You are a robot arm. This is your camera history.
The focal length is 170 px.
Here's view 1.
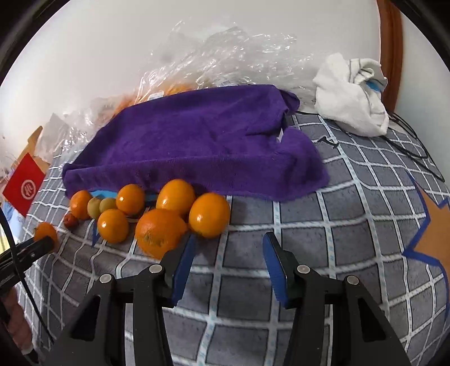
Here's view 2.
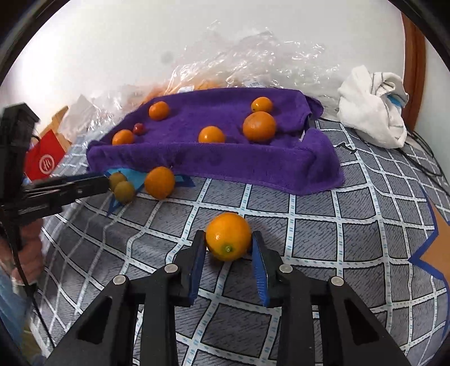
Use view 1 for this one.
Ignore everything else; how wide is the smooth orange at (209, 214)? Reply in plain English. The smooth orange at (209, 214): about 3.0cm.
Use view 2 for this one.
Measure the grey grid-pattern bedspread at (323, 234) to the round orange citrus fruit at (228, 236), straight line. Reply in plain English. Around 7.7cm, point to point.
